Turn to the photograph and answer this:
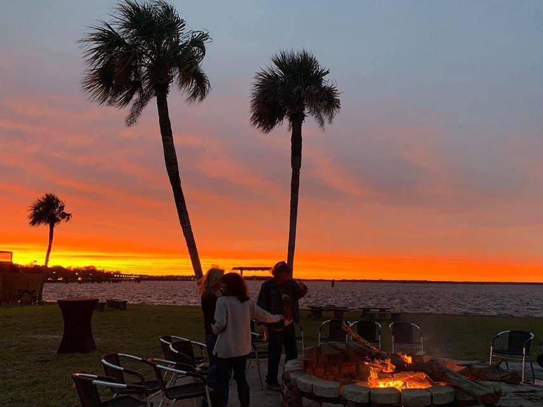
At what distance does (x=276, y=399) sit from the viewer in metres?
6.27

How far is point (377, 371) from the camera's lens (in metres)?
5.60

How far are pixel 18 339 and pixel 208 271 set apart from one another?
1003cm

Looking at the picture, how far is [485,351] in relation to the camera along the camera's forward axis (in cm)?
1133

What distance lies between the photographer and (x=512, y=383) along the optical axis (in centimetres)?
678

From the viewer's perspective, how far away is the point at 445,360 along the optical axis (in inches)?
246

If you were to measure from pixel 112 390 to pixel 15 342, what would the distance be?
784cm

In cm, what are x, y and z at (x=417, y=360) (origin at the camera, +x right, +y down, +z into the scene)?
(182, 195, 596)

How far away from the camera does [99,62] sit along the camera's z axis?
41.2 ft

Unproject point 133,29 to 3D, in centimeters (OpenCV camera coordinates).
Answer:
(-355, -450, 1258)

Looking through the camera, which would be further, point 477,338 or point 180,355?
point 477,338

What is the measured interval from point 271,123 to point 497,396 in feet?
46.7

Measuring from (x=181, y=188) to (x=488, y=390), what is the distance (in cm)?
931

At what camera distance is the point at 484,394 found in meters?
4.88

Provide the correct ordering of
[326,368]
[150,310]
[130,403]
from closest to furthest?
[130,403]
[326,368]
[150,310]

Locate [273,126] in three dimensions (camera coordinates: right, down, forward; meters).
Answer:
(0.08, -2.91, 18.29)

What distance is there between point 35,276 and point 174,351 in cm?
2954

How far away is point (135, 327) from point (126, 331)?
1.16 metres

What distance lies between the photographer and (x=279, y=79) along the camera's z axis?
57.7 ft

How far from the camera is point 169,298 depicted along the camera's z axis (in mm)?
65208

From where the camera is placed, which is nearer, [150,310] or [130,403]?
[130,403]

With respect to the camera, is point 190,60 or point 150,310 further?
point 150,310

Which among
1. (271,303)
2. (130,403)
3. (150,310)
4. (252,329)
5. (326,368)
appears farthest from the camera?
(150,310)
